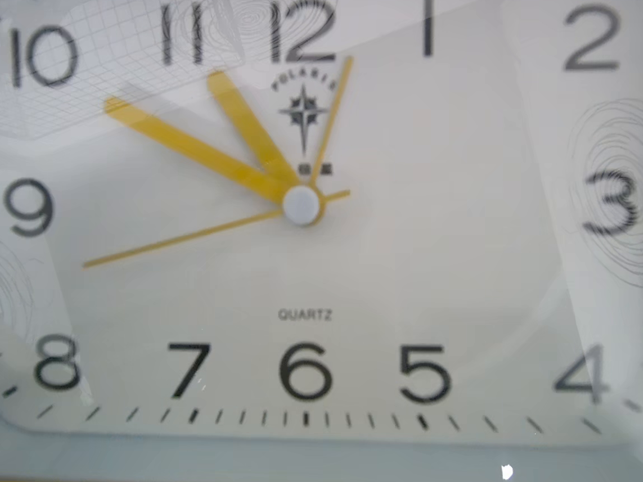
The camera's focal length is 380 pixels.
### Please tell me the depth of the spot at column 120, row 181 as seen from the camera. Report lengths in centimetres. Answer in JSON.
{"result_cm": 7.8}

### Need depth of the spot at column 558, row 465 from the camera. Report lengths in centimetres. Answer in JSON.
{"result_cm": 7.9}

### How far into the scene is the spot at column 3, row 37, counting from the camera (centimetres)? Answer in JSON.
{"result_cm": 7.5}

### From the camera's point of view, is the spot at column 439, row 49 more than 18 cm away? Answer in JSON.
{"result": false}

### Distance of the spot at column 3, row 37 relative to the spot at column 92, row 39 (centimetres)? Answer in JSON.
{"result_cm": 1.9}

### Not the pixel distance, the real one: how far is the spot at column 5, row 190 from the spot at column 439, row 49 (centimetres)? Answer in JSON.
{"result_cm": 9.5}

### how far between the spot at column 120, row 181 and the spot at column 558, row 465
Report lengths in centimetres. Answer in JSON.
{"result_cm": 10.5}

